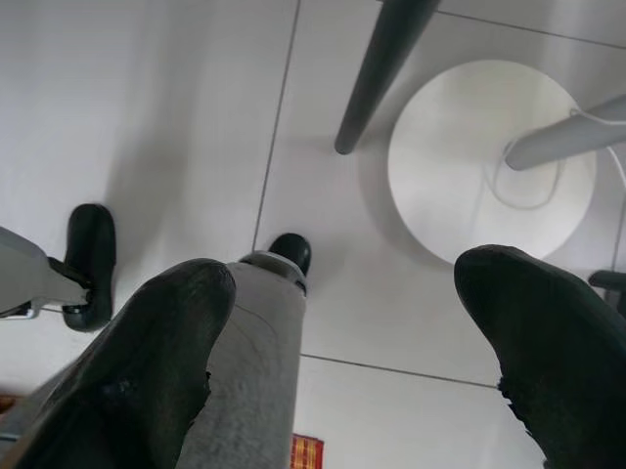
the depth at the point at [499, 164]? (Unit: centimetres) Around 58.7 centimetres
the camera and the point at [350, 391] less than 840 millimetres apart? Yes
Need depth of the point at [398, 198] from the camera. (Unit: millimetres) Around 585 millimetres
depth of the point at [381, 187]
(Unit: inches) Around 24.3 inches
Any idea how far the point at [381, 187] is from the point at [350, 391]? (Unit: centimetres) Around 32.5 centimetres
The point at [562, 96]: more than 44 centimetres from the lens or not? Yes
